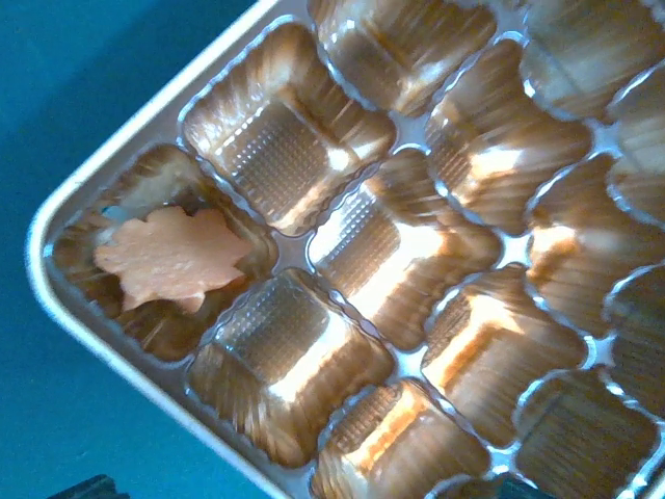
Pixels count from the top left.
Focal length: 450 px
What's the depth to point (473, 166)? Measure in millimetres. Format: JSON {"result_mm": 174}
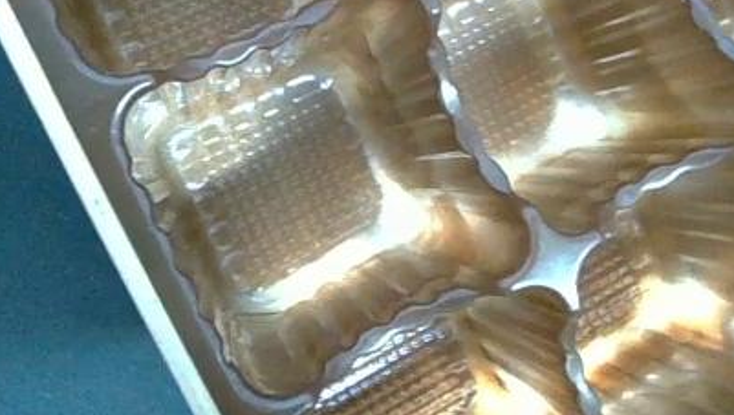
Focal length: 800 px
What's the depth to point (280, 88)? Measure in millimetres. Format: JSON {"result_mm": 156}
